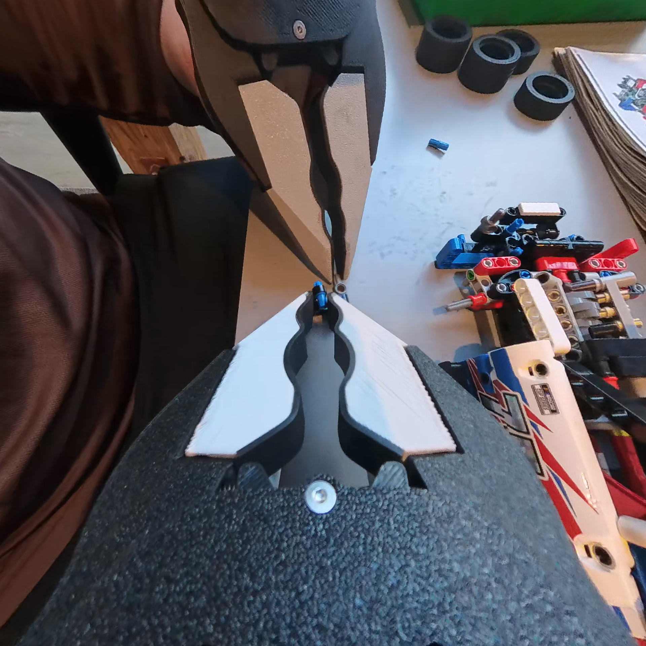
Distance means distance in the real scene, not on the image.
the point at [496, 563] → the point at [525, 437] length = 9.3 centimeters
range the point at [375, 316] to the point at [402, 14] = 34.1 centimeters
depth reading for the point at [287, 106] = 12.3 centimeters
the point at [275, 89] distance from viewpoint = 11.9 centimeters
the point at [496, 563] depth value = 4.3 centimeters
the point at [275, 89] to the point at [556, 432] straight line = 18.5 centimeters
